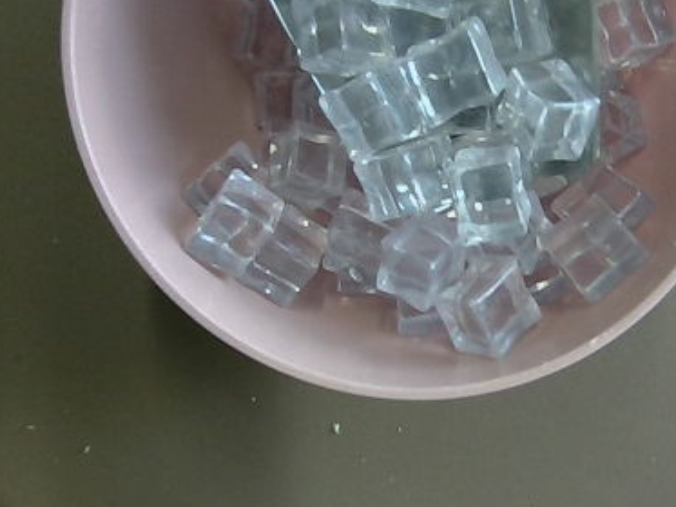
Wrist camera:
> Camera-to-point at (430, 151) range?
249 mm
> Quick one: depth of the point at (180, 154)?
292 mm
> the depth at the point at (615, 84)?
291 mm
